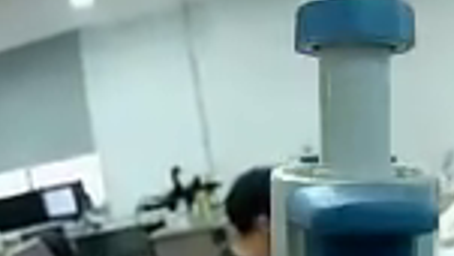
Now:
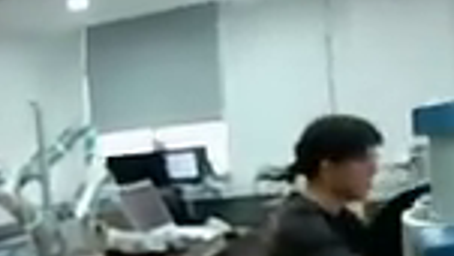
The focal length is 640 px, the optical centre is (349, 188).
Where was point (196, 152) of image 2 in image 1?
[73, 187]
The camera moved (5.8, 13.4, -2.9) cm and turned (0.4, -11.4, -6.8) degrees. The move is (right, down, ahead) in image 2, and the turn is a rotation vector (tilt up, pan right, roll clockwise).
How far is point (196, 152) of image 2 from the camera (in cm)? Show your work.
In image 1: (73, 187)
Lens distortion: too large to triangulate
Depth by eye ≈ 576.4 cm
